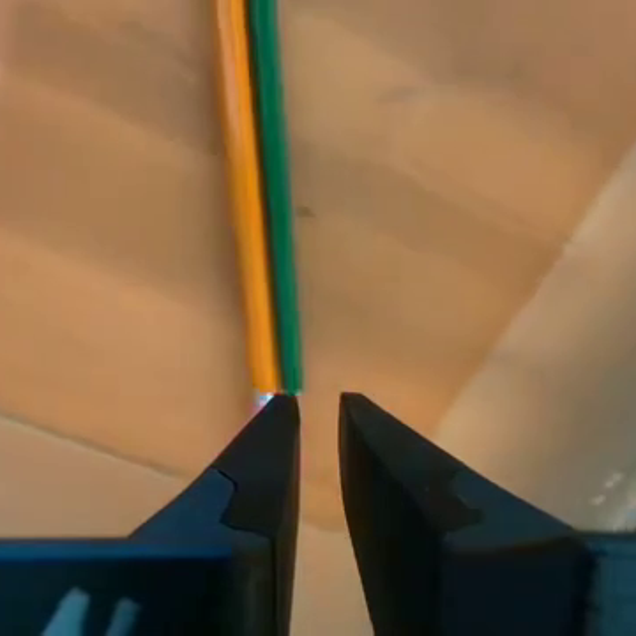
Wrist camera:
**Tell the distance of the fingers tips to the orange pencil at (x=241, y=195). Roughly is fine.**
approx. 3 inches

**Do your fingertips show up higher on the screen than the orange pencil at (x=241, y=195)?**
no

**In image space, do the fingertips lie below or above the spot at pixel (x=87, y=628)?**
above

